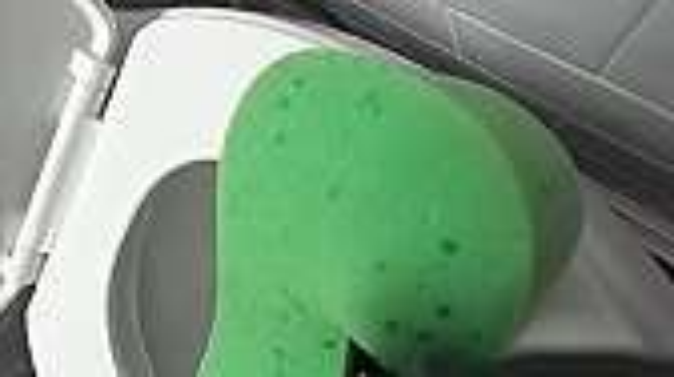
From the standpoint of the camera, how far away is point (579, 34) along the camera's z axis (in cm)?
15.8

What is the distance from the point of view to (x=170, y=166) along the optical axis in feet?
0.804

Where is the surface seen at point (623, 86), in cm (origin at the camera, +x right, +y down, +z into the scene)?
(14.4, -5.1, 16.9)

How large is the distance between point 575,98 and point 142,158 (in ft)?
0.938

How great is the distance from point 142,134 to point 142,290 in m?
0.171

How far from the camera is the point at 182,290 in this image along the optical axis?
0.375m

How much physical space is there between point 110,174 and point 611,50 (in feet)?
1.035

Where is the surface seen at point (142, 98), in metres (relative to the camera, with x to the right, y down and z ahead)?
(-0.133, -0.067, 0.250)

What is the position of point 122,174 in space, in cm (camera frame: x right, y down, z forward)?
(-15.4, -1.3, 26.1)

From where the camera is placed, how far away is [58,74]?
0.256 metres

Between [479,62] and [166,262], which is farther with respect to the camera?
[166,262]

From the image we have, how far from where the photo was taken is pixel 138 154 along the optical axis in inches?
10.02

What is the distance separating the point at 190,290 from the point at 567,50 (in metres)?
0.383

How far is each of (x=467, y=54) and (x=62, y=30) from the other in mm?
283

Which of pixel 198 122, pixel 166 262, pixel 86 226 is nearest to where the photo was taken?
pixel 198 122

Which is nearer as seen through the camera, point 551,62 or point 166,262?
point 551,62

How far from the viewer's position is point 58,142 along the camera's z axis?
0.867 ft

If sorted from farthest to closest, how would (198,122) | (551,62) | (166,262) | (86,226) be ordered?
1. (166,262)
2. (86,226)
3. (198,122)
4. (551,62)

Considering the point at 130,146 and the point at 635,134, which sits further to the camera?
the point at 130,146

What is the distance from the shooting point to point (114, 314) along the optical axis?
0.284 meters

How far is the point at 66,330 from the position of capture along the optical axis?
11.23 inches

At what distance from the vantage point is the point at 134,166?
0.257 meters

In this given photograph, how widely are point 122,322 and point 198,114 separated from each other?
19.8 cm
